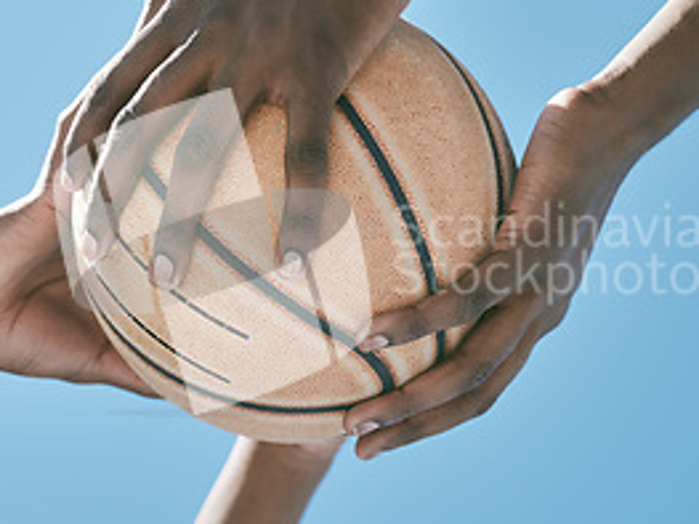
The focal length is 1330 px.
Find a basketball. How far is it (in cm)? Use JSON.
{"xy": [354, 272], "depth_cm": 69.0}
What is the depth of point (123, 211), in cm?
69.0
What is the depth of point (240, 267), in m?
0.68
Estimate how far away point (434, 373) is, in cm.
74.3
